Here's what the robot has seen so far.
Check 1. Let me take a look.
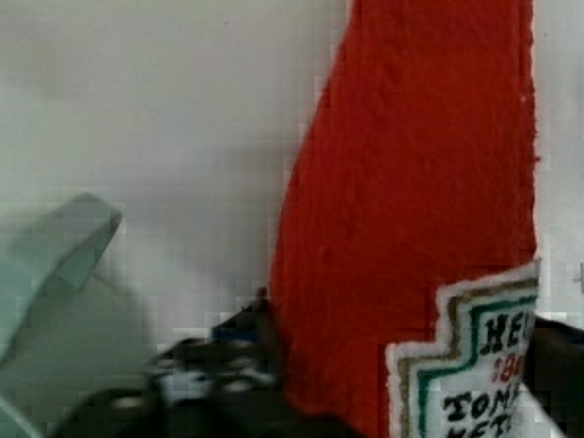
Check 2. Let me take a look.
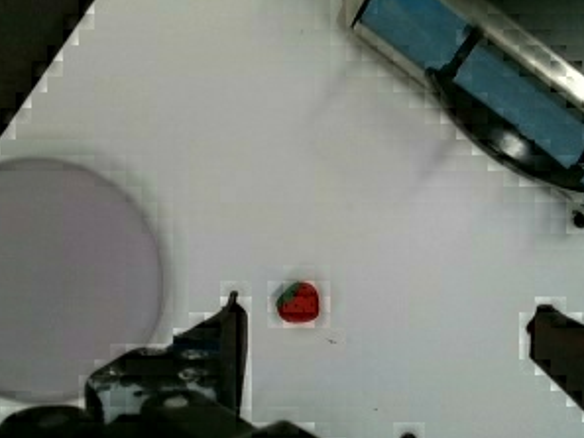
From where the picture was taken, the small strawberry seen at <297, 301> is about 589 millimeters away.
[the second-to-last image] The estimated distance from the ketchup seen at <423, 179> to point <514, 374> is 53 millimeters.
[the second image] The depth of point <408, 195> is 612 millimeters.
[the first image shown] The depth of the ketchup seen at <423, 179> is 157 millimeters.
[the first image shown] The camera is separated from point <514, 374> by 153 millimeters.
